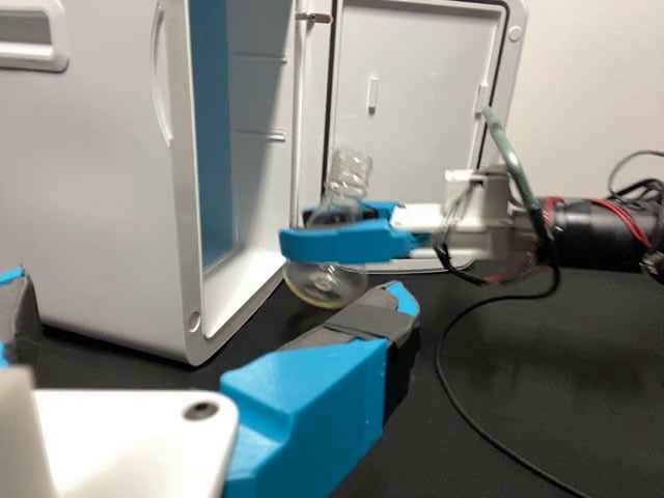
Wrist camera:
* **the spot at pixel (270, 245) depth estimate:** 24.9 inches
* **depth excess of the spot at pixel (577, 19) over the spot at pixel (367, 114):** 3.5 inches
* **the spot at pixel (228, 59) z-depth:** 21.5 inches
